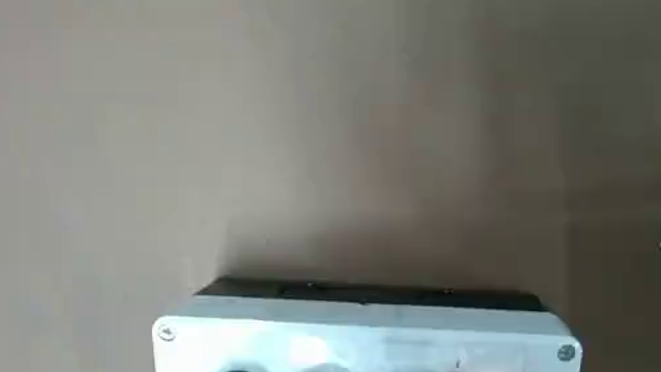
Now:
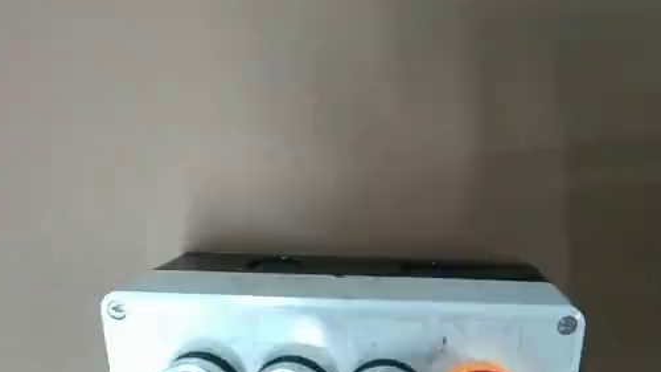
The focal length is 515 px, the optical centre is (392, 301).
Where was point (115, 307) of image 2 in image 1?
[165, 330]
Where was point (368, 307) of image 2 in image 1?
[390, 334]
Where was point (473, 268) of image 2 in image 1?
[482, 296]
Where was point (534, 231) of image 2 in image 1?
[537, 263]
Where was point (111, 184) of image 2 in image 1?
[154, 215]
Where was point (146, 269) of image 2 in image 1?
[187, 293]
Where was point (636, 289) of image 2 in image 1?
[629, 317]
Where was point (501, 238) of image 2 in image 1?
[507, 270]
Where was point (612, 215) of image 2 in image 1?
[608, 250]
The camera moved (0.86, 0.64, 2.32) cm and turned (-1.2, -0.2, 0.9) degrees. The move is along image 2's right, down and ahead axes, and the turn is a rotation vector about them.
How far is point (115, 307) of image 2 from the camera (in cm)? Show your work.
Same point in image 1: (165, 330)
Lens distortion: small
Without the rotation = (165, 330) rotated by (1.2, 0.2, -0.9) degrees = (168, 323)
Shift in x = 168 - 115 = 53 px
Pixels from centre = 168 - 392 = -224 px
Depth = (focal length × move right - pixels from centre × move ahead) / shift = (515 × 0.86 - (-224) × 2.32) / 53 = (442.9 - (-519.68)) / 53 = 962.58 / 53 = 18.2 cm
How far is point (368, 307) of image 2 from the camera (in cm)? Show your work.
Same point in image 1: (390, 334)
Lens distortion: small
Without the rotation = (390, 334) rotated by (1.2, 0.2, -0.9) degrees = (392, 323)
Shift in x = 392 - 368 = 24 px
Pixels from centre = 392 - 392 = 0 px
Depth = (focal length × move right - pixels from centre × move ahead) / shift = (515 × 0.86 - 0 × 2.32) / 24 = (442.9 - 0) / 24 = 442.9 / 24 = 18.5 cm
